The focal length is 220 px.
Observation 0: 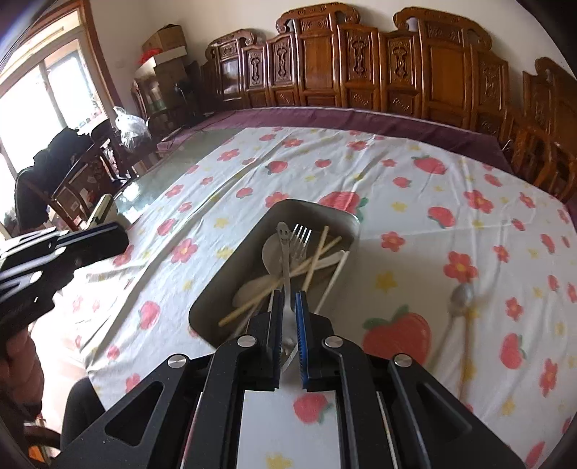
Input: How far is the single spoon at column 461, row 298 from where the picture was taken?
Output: Approximately 205 mm.
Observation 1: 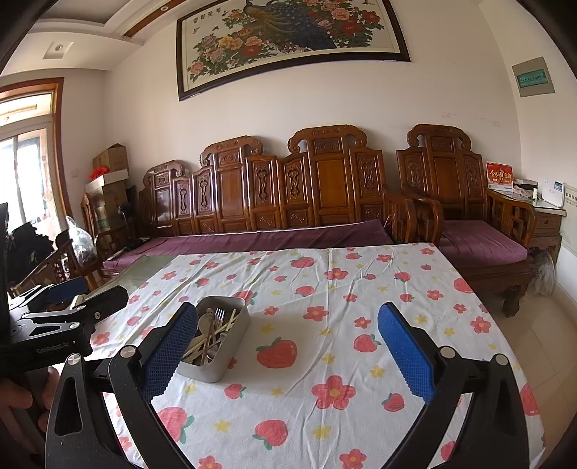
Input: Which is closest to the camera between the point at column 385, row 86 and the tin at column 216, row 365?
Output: The tin at column 216, row 365.
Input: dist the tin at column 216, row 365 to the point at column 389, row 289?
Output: Approximately 440 mm.
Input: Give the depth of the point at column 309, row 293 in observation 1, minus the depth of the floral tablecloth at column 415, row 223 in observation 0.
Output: 262 mm.
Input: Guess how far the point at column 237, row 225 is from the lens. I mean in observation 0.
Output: Approximately 371 mm.
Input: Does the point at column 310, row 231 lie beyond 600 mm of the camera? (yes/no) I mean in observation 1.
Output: Yes.
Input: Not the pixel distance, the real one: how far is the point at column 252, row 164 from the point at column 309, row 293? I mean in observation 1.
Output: Approximately 1177 mm.
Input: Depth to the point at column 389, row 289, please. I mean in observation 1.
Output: Approximately 519 mm.
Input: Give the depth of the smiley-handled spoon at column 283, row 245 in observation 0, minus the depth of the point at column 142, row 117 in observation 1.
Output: -1313 mm.
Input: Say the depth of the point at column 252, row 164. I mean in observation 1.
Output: Approximately 1496 mm.
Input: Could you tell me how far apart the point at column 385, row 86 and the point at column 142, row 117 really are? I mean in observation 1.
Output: Approximately 2115 mm.
